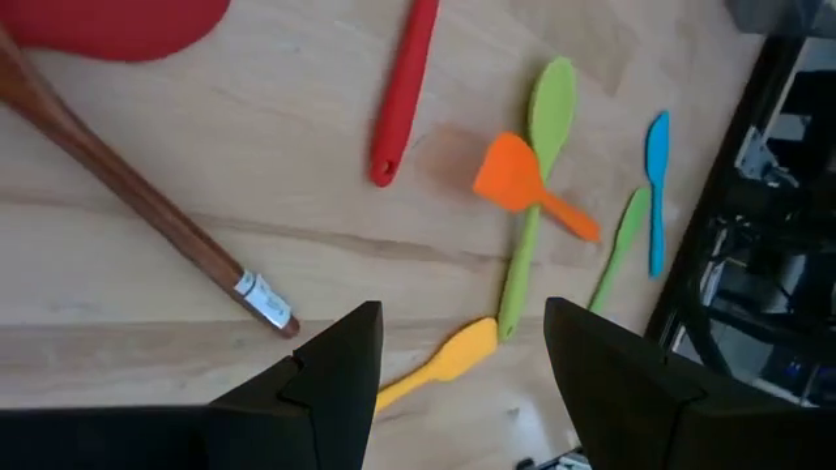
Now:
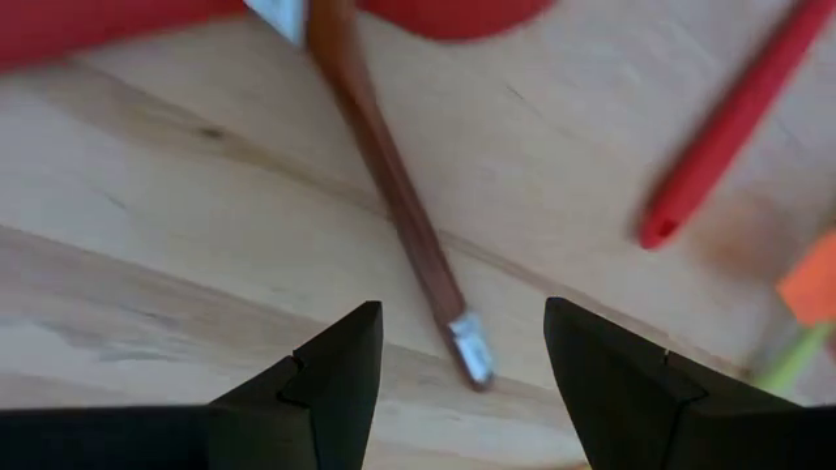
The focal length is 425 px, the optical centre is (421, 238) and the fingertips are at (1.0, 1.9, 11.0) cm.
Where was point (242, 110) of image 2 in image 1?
out of view
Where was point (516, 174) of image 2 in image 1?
[247, 154]
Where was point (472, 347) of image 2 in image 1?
[265, 302]
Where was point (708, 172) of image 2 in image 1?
[400, 118]
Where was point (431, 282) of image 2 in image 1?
[197, 256]
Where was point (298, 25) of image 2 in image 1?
out of view
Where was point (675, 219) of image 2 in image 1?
[393, 159]
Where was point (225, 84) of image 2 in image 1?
out of view
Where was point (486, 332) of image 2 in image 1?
[274, 286]
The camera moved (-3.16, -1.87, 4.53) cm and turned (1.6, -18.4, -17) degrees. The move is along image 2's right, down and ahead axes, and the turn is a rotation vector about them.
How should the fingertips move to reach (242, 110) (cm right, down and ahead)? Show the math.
Same point in image 1: out of view, so can't triangulate
Depth ≈ 10.7 cm
Right of the camera = (x - centre x) * depth / focal length = (242 - 421) * 10.7 / 425 = -4.5 cm
Down from the camera = (y - centre y) * depth / focal length = (110 - 238) * 10.7 / 425 = -3.2 cm
Offset = (right, down, depth) - fingertips = (-4.5, -3.2, 10.7) - (1.0, 1.9, 11.0) = (-5.5, -5.1, -0.3) cm
Would closing now pinch that exact spot? no
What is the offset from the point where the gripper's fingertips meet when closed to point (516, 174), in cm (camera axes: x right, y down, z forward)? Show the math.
Same point in image 1: (247, 154)
Lens distortion: small
Without the rotation = (247, 154) rotated by (-1.6, 18.4, 17) degrees = (418, 147)
Shift in x = 418 - 516 = -98 px
Pixels from centre = 418 - 421 = -3 px
Depth = (focal length * move right - pixels from centre * move ahead) / shift = (425 * (-3.16) - (-3) * 4.53) / (-98) = (-1343 - (-13.59)) / (-98) = -1329.41 / (-98) = 13.6 cm
Right of the camera = (x - centre x) * depth / focal length = (516 - 421) * 13.6 / 425 = 3.0 cm
Down from the camera = (y - centre y) * depth / focal length = (174 - 238) * 13.6 / 425 = -2.0 cm
Offset = (right, down, depth) - fingertips = (3.0, -2.0, 13.6) - (1.0, 1.9, 11.0) = (2.0, -3.9, 2.6) cm
Would closing now pinch that exact spot? no
